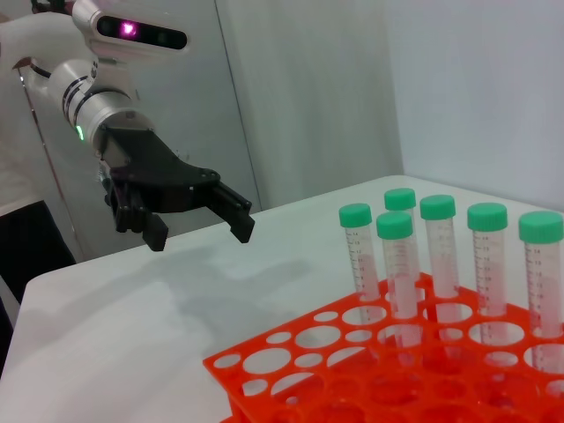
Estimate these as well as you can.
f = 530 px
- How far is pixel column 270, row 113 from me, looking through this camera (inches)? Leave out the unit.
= 75.3
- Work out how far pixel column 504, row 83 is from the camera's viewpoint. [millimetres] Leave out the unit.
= 663
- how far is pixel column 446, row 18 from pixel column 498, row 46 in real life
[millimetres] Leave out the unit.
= 104
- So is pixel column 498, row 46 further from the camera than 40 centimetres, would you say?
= yep
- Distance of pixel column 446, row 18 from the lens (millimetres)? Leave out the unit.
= 730
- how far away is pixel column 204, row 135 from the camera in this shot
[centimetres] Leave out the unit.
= 223.9
